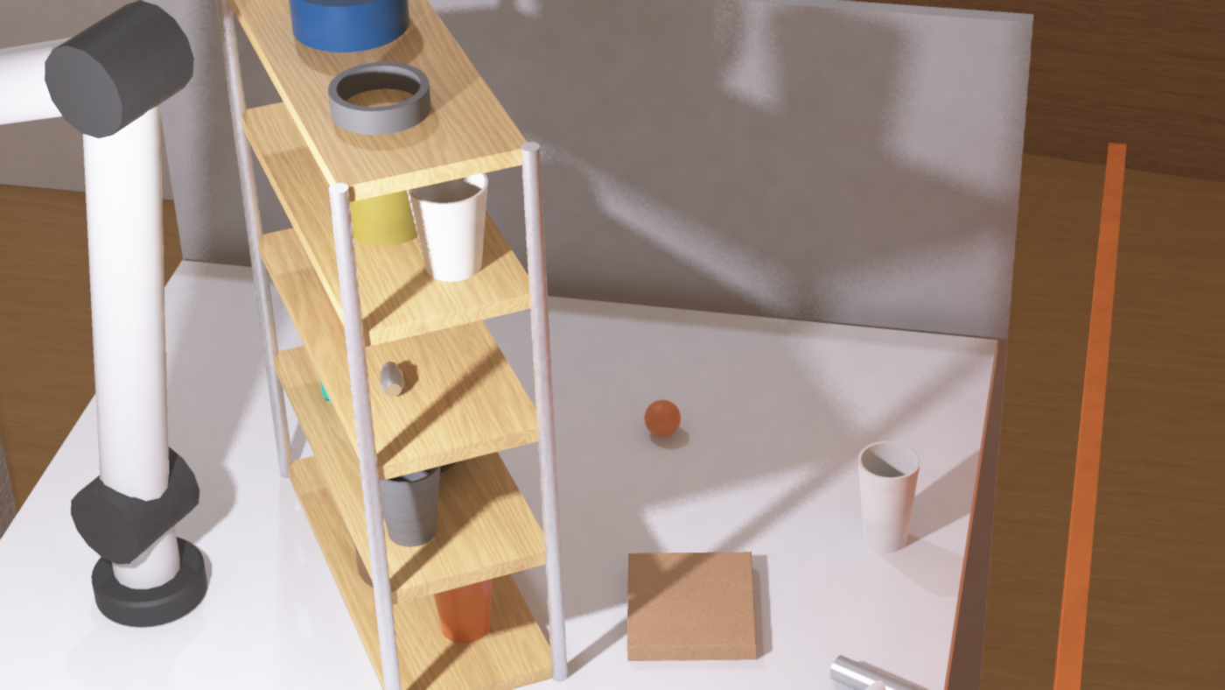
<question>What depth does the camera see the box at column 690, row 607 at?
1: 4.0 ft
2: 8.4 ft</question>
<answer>2</answer>
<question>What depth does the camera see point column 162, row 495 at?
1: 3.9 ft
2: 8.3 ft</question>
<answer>2</answer>
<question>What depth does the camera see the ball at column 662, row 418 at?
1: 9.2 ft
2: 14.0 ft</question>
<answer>1</answer>
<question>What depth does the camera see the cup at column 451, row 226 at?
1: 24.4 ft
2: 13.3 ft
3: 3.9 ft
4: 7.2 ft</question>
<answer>4</answer>
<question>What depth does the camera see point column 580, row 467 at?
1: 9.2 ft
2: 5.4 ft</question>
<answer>1</answer>
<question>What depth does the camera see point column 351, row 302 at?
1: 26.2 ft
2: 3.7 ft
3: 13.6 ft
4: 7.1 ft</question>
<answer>4</answer>
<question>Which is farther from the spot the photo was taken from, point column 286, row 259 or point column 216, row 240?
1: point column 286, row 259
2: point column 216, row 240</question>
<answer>2</answer>
